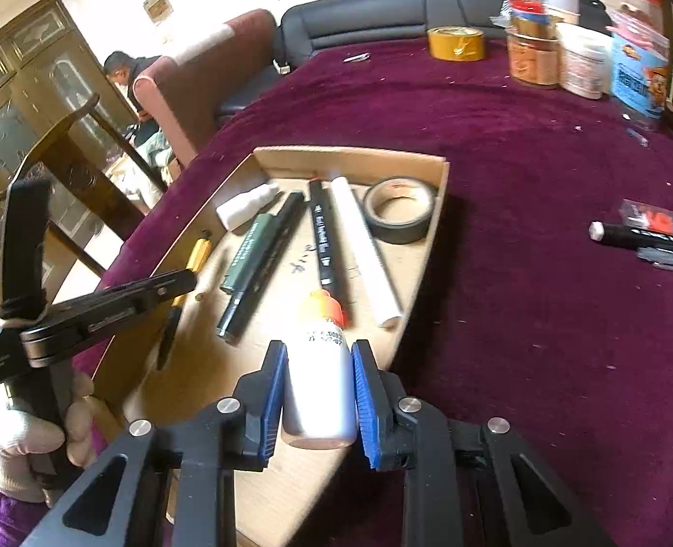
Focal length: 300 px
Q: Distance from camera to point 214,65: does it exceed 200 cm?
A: Nope.
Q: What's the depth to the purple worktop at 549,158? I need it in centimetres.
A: About 22.5 cm.
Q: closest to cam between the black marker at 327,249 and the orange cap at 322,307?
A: The orange cap.
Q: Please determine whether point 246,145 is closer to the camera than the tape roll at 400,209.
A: Nope.
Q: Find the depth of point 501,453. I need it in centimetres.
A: About 5.8 cm.
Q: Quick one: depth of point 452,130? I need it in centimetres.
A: About 28.2 cm.
